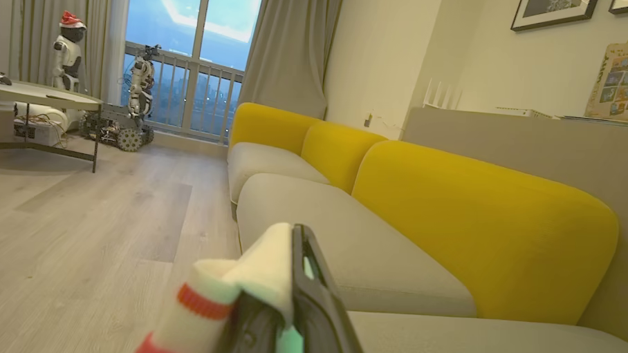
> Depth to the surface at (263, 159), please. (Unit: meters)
approx. 2.13 meters
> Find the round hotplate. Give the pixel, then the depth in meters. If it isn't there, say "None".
None
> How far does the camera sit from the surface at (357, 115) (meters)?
approx. 2.90 meters
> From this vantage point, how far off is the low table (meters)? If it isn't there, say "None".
approx. 1.77 meters
